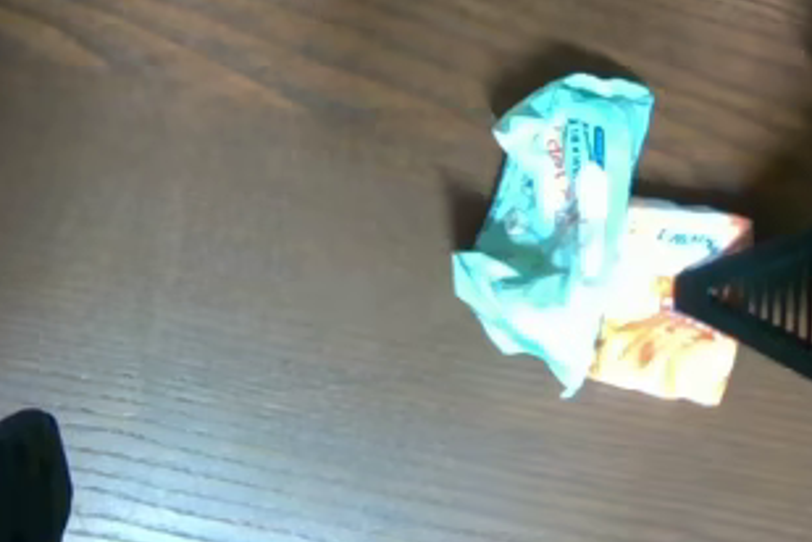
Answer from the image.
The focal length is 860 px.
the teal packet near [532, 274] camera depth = 31.5 centimetres
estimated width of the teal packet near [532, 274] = 5.1 centimetres
